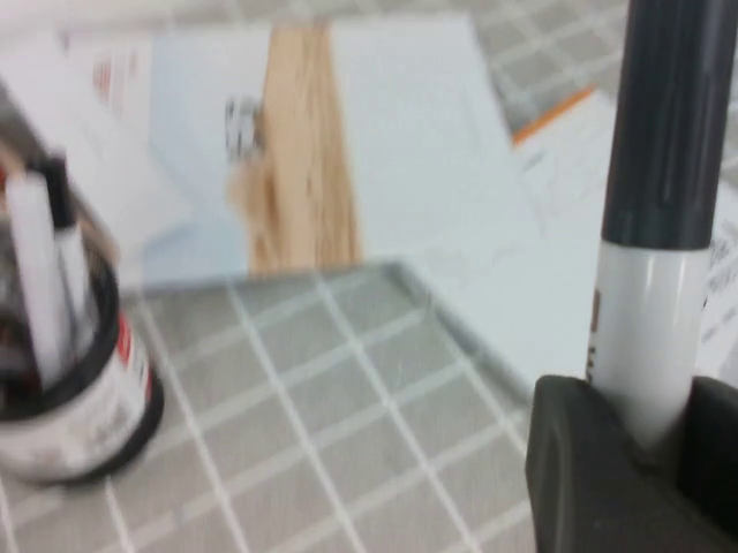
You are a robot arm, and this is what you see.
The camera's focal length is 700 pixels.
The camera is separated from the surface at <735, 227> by 0.430m.
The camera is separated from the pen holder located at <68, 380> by 0.288m.
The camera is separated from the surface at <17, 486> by 0.356m.
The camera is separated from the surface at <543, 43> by 0.536m.
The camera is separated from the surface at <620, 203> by 0.102m.
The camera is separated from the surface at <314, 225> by 0.423m.
